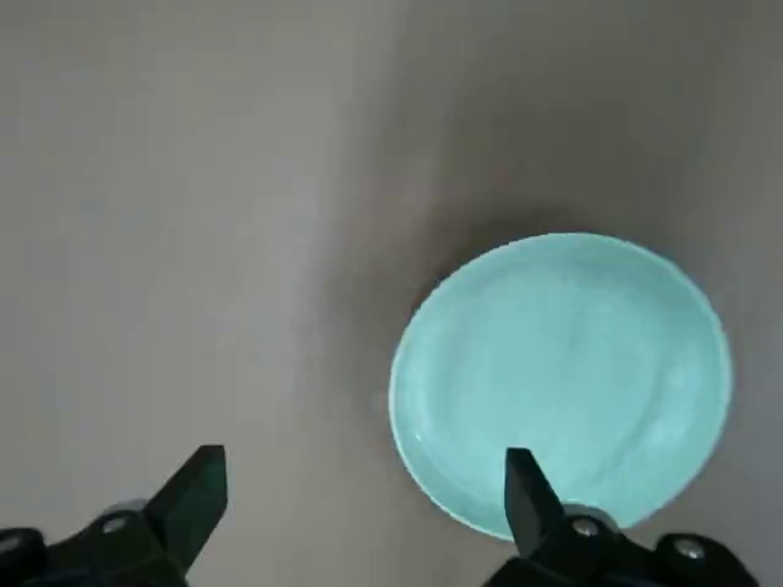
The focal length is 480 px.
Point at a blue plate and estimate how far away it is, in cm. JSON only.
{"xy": [569, 347], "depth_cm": 30.3}
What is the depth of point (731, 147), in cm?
27.9
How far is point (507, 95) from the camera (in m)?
0.276
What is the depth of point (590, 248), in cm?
27.5
